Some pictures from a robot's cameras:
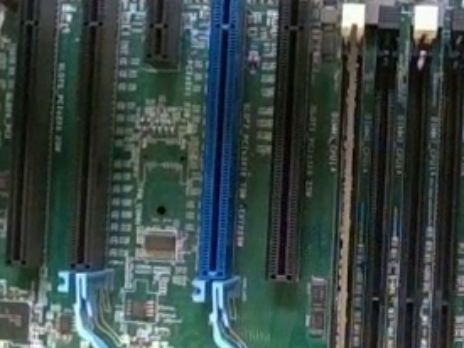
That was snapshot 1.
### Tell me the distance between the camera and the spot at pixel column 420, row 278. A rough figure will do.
19 cm

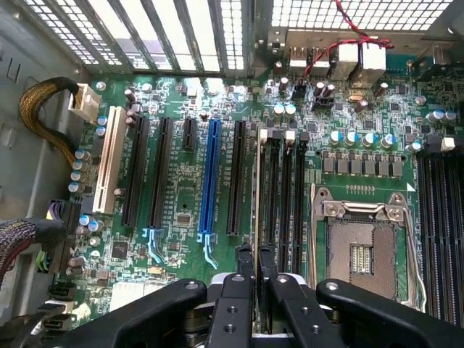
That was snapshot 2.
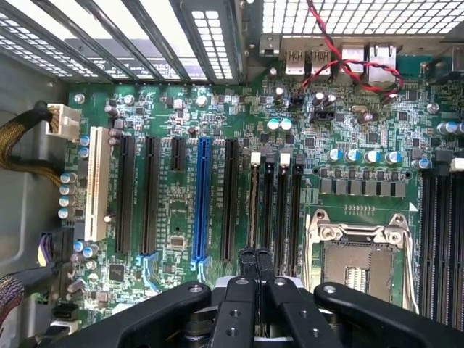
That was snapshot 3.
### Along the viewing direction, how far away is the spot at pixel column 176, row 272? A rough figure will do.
22 cm

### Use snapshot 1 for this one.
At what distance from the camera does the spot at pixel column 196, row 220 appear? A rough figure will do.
21 cm

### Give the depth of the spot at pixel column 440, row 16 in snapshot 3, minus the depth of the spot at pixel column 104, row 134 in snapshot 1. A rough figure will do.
-6 cm

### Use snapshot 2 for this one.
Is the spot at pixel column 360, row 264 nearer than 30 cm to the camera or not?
Yes

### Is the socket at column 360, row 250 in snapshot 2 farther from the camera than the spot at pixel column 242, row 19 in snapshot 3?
Yes

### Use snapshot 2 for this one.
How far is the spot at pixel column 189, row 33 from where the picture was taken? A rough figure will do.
19 cm

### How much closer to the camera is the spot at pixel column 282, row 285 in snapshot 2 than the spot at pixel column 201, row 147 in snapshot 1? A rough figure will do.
10 cm

